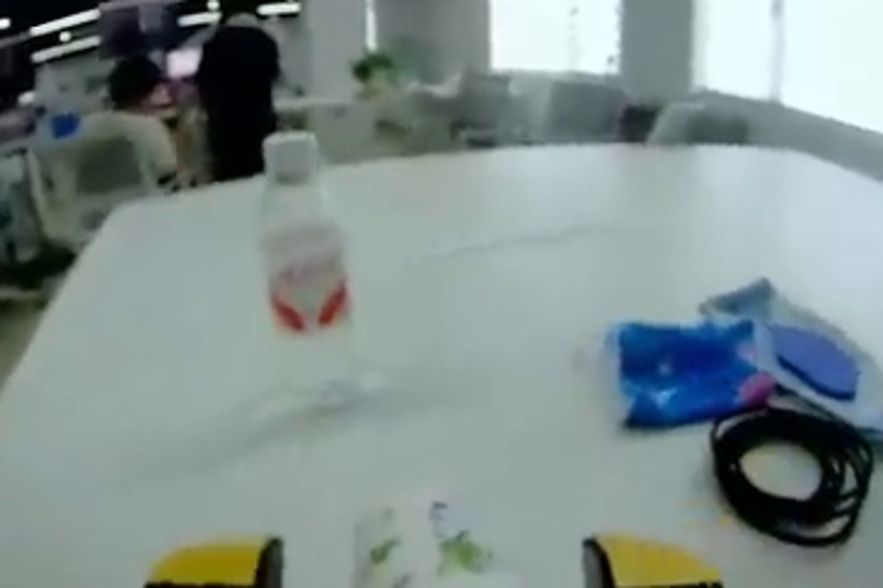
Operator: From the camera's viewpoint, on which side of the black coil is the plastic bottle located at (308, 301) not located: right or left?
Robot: right
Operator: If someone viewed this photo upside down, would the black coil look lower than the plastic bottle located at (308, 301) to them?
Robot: no
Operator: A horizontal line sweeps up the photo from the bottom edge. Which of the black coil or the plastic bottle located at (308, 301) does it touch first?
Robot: the black coil
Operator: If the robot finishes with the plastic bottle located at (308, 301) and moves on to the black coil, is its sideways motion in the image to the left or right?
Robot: right
